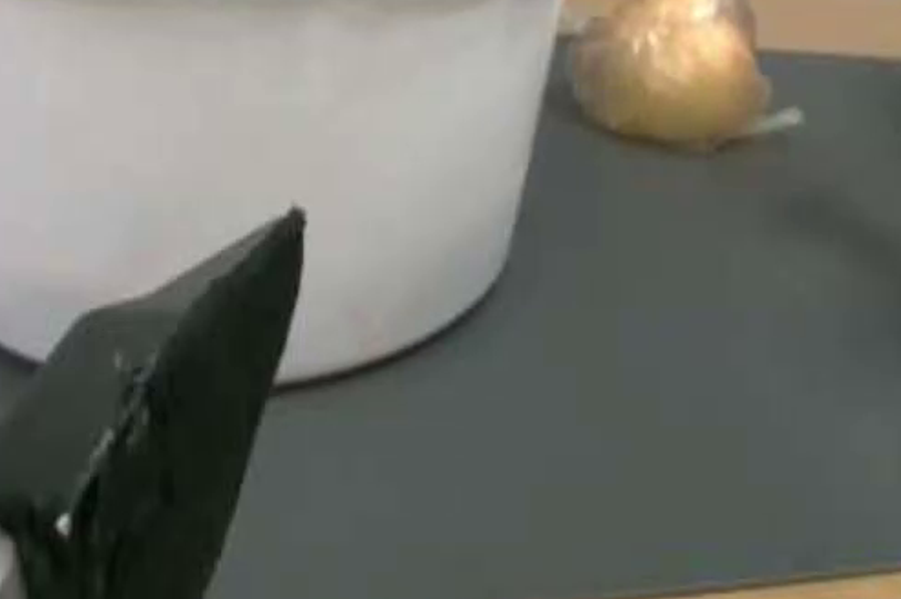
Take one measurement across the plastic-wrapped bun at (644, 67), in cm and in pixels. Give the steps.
Physical size ≈ 9.0 cm
Edges: (572, 85), (753, 41)
Size in pixels = sqrt((753 - 572)^2 + (85 - 41)^2) = 186 px
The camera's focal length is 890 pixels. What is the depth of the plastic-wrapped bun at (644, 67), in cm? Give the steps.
Distance = focal length * physical size / size in pixels = 890 * 9.0 / 186 = 43.1 cm
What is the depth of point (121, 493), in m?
0.086
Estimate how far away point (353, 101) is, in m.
0.240
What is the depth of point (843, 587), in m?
0.250
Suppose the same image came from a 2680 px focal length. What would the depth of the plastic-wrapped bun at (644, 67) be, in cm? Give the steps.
Distance = focal length * physical size / size in pixels = 2680 * 9.0 / 186 = 129.7 cm
